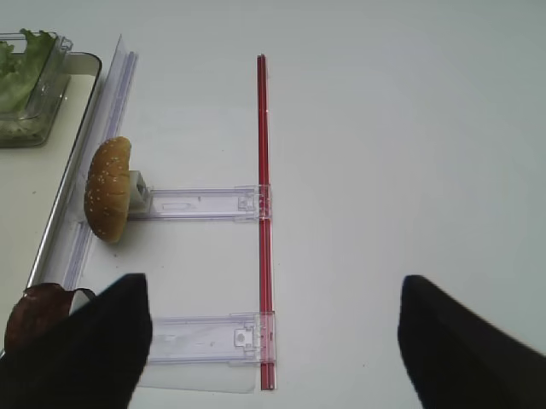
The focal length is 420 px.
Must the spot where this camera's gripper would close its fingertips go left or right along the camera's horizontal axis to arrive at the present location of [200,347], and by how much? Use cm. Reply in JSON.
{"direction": "left", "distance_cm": 5.8}

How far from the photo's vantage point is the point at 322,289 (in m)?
0.356

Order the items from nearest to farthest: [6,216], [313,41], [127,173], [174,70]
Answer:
[127,173] → [6,216] → [174,70] → [313,41]

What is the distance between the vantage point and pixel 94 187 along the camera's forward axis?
1.092 ft

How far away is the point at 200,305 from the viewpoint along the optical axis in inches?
13.61

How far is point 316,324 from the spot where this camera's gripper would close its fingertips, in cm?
23.4

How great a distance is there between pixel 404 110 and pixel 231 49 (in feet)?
0.768

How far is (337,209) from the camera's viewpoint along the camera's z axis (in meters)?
0.404

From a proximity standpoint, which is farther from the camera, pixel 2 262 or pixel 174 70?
pixel 174 70

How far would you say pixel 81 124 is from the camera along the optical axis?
43.7 cm

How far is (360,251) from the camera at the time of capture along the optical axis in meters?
0.378

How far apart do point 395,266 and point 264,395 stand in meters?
0.155

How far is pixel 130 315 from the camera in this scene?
104 millimetres

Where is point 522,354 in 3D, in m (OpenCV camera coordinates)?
(0.046, 0.030, 0.078)

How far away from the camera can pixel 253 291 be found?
0.354 meters

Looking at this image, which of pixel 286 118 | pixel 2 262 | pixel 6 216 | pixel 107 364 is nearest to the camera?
pixel 107 364

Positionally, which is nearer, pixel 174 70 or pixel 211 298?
pixel 211 298

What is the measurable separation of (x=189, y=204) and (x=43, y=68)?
8.53 inches

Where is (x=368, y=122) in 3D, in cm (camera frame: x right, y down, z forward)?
(10.7, -7.9, 47.5)

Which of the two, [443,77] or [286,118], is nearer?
[286,118]

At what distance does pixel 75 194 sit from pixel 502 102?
19.03 inches

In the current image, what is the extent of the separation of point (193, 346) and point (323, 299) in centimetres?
11.2

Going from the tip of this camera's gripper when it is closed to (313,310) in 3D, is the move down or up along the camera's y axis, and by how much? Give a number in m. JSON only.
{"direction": "down", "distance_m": 0.066}

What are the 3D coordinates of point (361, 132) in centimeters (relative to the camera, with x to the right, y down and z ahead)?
(9.6, -6.6, 46.5)

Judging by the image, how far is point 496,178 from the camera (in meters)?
0.431

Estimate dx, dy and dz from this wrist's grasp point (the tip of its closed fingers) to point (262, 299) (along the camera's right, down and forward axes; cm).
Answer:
(-1.1, 5.8, 23.1)

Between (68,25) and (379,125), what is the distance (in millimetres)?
433
